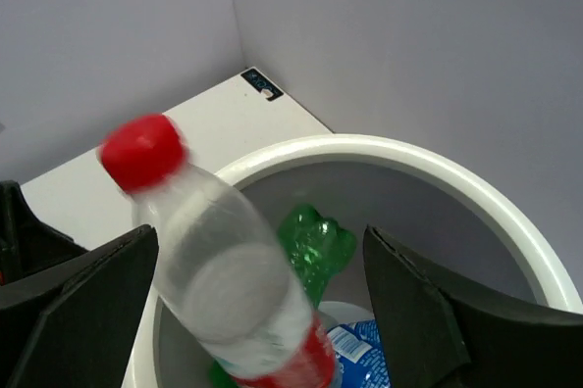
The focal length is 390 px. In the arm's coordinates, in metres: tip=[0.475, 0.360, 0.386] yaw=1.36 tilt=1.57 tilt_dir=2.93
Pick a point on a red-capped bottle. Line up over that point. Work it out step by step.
Red-capped bottle: pixel (227, 284)
Where the gripper would land: (271, 291)
Error right in the image ≈ -0.019 m
Error up in the image ≈ -0.003 m
Image right, in the arm's axes = (cos(yaw), sin(yaw)) = (cos(1.36), sin(1.36)) = (0.209, 0.978)
Image up, in the arm's axes = (-sin(yaw), cos(yaw)) = (-0.978, 0.209)
Move = error right * image right + error up * image up = -0.019 * (0.209, 0.978) + (-0.003) * (-0.978, 0.209) = (-0.001, -0.019) m
Target = tip + move = (0.475, 0.360) + (-0.001, -0.019) = (0.474, 0.341) m
Distance to move = sqrt((-0.001)^2 + (-0.019)^2) = 0.019 m
Lined up already (within 0.02 m)? 0.019 < 0.02, so yes
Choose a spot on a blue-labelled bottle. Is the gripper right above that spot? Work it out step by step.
Blue-labelled bottle: pixel (364, 372)
Where the gripper would land: (271, 291)
Error right in the image ≈ 0.058 m
Error up in the image ≈ -0.007 m
Image right, in the arm's axes = (cos(yaw), sin(yaw)) = (cos(1.36), sin(1.36)) = (0.209, 0.978)
Image up, in the arm's axes = (-sin(yaw), cos(yaw)) = (-0.978, 0.209)
Move = error right * image right + error up * image up = 0.058 * (0.209, 0.978) + (-0.007) * (-0.978, 0.209) = (0.019, 0.055) m
Target = tip + move = (0.475, 0.360) + (0.019, 0.055) = (0.494, 0.415) m
Distance to move = sqrt(0.019^2 + 0.055^2) = 0.058 m
Lined up (within 0.02 m)? 0.058 >= 0.02, so no
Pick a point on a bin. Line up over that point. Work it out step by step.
Bin: pixel (472, 196)
Where the gripper would land: (271, 291)
Error right in the image ≈ 0.129 m
Error up in the image ≈ 0.077 m
Image right, in the arm's axes = (cos(yaw), sin(yaw)) = (cos(1.36), sin(1.36)) = (0.209, 0.978)
Image up, in the arm's axes = (-sin(yaw), cos(yaw)) = (-0.978, 0.209)
Move = error right * image right + error up * image up = 0.129 * (0.209, 0.978) + 0.077 * (-0.978, 0.209) = (-0.048, 0.142) m
Target = tip + move = (0.475, 0.360) + (-0.048, 0.142) = (0.427, 0.502) m
Distance to move = sqrt((-0.048)^2 + 0.142^2) = 0.150 m
Lined up already (within 0.02 m)? 0.150 >= 0.02, so no
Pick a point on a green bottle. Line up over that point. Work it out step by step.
Green bottle: pixel (317, 245)
Where the gripper would land: (271, 291)
Error right in the image ≈ 0.028 m
Error up in the image ≈ 0.081 m
Image right, in the arm's axes = (cos(yaw), sin(yaw)) = (cos(1.36), sin(1.36)) = (0.209, 0.978)
Image up, in the arm's axes = (-sin(yaw), cos(yaw)) = (-0.978, 0.209)
Move = error right * image right + error up * image up = 0.028 * (0.209, 0.978) + 0.081 * (-0.978, 0.209) = (-0.073, 0.044) m
Target = tip + move = (0.475, 0.360) + (-0.073, 0.044) = (0.402, 0.404) m
Distance to move = sqrt((-0.073)^2 + 0.044^2) = 0.085 m
Lined up already (within 0.02 m)? 0.085 >= 0.02, so no
